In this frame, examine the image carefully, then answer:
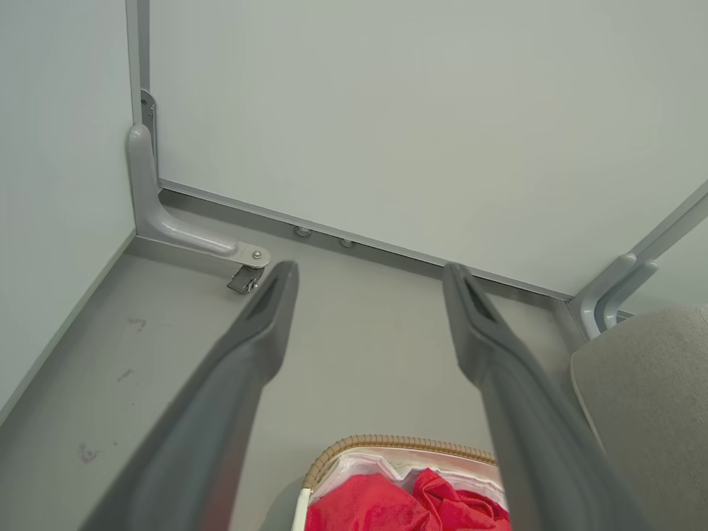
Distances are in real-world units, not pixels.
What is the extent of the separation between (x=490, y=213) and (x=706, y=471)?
46.9 cm

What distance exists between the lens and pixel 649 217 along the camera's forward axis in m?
0.674

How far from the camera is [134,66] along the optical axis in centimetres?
40.9

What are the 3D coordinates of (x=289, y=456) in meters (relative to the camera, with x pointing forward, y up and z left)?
(0.491, -0.257, 0.086)

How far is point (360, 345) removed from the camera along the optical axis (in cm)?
64.8

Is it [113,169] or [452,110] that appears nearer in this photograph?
[113,169]

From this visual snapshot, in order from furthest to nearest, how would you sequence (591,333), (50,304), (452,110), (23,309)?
(591,333)
(452,110)
(50,304)
(23,309)

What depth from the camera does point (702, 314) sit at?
1.569 feet

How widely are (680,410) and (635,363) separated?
82 millimetres

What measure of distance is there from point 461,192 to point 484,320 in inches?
23.93

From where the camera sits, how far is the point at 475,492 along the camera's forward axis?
0.439m

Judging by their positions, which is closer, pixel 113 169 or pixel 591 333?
pixel 113 169

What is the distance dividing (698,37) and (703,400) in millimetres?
485

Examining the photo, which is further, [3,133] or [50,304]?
[50,304]

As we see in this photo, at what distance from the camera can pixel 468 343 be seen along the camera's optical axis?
80 mm

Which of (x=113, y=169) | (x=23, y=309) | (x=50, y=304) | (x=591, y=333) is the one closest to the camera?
(x=23, y=309)

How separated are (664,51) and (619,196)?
25.3 cm

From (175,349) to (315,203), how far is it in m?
0.337

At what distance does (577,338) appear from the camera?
2.876 feet

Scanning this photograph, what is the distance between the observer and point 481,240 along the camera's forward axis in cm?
72.4

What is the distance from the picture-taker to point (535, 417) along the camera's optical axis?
0.199 ft

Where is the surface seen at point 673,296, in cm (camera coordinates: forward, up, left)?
(83.6, -7.5, -77.7)

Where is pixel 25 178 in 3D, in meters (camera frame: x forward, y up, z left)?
(0.296, 0.074, 0.279)
